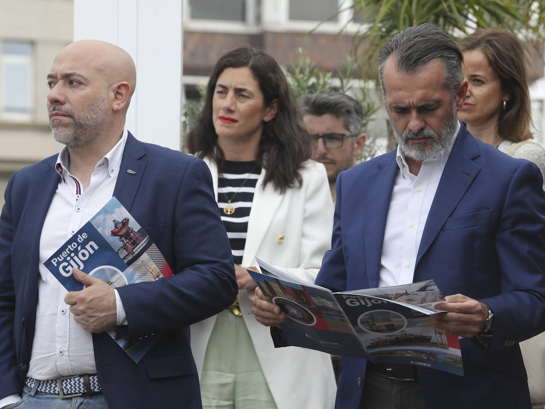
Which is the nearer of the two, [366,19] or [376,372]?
[376,372]

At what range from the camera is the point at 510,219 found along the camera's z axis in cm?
436

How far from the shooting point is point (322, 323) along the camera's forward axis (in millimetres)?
4435

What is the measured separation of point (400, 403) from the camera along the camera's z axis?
4519 millimetres

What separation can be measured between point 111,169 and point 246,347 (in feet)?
4.63

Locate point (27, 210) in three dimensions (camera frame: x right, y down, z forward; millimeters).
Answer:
(-860, 21, 5024)

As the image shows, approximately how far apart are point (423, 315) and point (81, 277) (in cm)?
122

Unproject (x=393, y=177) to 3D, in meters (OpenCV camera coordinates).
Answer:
(0.42, -0.09, 4.96)

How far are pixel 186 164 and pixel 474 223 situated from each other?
1.18m

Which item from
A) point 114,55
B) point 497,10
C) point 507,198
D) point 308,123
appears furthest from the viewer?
point 497,10

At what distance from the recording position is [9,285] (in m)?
5.15

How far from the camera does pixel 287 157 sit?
6899 mm

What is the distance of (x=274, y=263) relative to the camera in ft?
21.0

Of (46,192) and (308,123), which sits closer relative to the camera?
(46,192)

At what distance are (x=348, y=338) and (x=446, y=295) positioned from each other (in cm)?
32

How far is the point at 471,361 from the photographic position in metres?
4.43

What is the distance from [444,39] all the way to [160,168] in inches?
42.8

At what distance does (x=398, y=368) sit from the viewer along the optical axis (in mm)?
4566

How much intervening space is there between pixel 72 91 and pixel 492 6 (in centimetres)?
747

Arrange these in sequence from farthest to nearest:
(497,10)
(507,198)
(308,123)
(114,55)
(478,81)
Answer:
(497,10) → (308,123) → (478,81) → (114,55) → (507,198)

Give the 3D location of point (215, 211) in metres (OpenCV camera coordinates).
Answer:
(-0.20, 0.03, 5.12)

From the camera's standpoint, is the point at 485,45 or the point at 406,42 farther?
the point at 485,45

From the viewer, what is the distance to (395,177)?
4.98 metres
